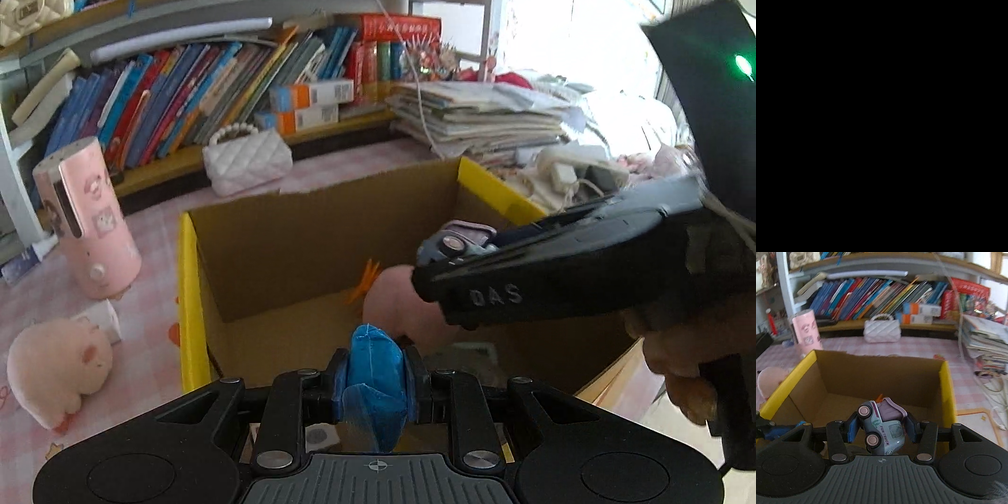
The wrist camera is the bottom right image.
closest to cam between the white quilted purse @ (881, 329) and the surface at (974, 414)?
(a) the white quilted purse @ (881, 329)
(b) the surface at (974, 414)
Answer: (b) the surface at (974, 414)
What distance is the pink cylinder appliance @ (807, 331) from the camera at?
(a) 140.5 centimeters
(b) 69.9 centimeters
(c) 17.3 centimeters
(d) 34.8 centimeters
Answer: (d) 34.8 centimeters
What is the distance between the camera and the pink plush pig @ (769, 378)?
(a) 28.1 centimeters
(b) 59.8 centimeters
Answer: (a) 28.1 centimeters
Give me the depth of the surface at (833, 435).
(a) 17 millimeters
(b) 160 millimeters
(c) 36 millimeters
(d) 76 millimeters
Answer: (d) 76 millimeters
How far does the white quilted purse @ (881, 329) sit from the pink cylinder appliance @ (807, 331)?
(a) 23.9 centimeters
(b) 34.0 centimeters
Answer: (a) 23.9 centimeters
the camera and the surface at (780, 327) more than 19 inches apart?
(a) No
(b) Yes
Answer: (b) Yes
